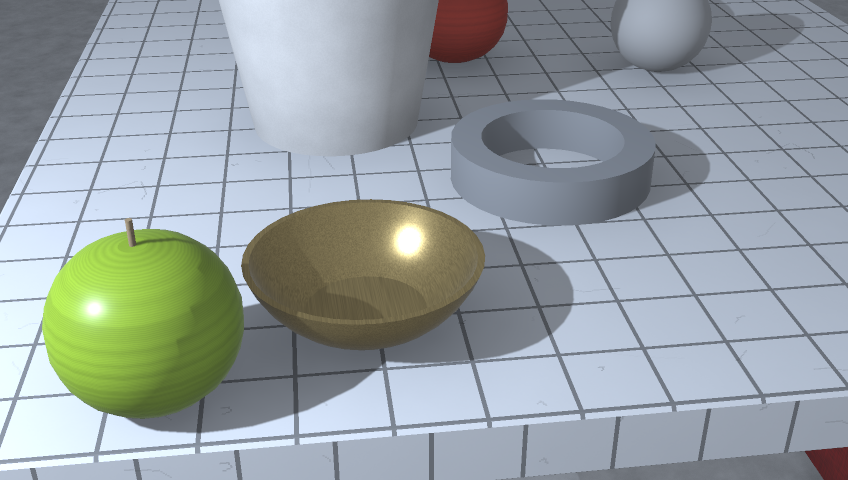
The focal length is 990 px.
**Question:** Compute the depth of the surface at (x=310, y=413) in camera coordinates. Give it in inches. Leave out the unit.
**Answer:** 14.6

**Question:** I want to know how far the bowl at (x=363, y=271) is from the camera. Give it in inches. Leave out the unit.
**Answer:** 17.6

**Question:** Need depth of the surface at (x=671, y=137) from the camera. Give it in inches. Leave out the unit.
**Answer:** 23.1

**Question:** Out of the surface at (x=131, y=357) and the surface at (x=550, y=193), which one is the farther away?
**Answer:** surface at (x=550, y=193)

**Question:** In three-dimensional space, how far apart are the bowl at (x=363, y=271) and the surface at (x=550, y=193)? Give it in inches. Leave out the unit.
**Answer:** 4.1

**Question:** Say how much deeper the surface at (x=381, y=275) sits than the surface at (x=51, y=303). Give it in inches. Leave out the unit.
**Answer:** 4.0

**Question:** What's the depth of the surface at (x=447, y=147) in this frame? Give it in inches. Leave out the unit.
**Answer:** 22.7

